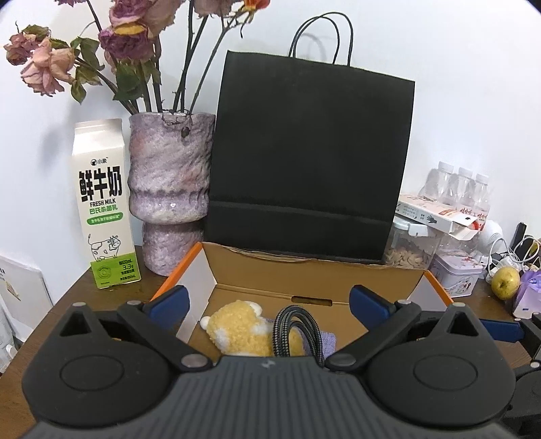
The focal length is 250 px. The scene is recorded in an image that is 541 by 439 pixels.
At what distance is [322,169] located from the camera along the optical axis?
307 mm

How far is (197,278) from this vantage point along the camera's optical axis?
0.30 meters

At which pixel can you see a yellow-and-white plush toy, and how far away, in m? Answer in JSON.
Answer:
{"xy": [236, 329], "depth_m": 0.215}

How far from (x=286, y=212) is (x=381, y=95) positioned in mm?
198

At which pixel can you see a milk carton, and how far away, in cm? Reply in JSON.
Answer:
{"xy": [101, 206], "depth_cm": 27.1}

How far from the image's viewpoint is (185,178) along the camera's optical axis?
30.4 centimetres

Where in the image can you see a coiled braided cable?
(297,326)

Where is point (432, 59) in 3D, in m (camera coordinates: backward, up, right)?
(-0.331, 0.320, 0.317)

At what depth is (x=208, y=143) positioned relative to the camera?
30.7cm

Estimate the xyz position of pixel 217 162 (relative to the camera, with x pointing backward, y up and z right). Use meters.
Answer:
(-0.306, 0.079, -0.064)

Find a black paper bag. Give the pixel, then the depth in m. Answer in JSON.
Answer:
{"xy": [307, 162], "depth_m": 0.306}

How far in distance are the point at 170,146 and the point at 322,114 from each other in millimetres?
189

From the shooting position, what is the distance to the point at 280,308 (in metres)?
0.33

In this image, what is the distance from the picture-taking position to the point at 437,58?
0.33 metres

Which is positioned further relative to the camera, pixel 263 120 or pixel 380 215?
pixel 380 215

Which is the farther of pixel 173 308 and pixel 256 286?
pixel 256 286

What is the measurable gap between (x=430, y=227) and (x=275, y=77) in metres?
0.30

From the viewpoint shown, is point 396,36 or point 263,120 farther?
point 396,36

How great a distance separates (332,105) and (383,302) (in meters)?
0.26

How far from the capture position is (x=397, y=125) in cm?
27.4

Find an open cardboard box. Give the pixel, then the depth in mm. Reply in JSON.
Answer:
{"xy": [314, 275], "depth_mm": 330}

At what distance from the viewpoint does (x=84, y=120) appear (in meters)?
0.37
